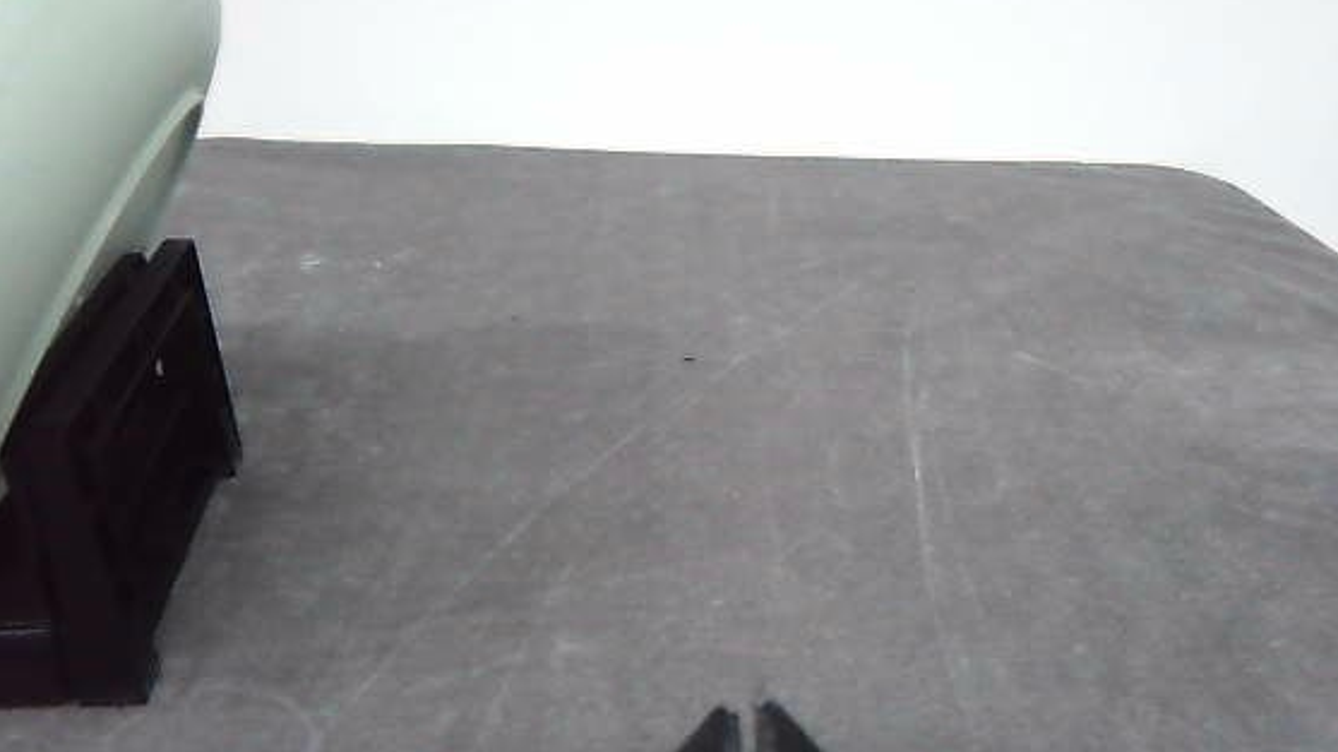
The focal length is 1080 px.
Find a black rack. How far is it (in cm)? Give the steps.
Position in the image: (123, 443)
Opposite edges: (21, 704), (195, 251)
Size in the image = √((195 - 21)² + (704 - 251)²) = 485 px
Actual size ≈ 13.5 cm
Distance = focal length × actual size / size in the image = 1080 × 13.5 / 485 = 30.1 cm
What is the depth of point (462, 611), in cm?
31.5
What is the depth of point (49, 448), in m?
0.237
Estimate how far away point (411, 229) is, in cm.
55.6
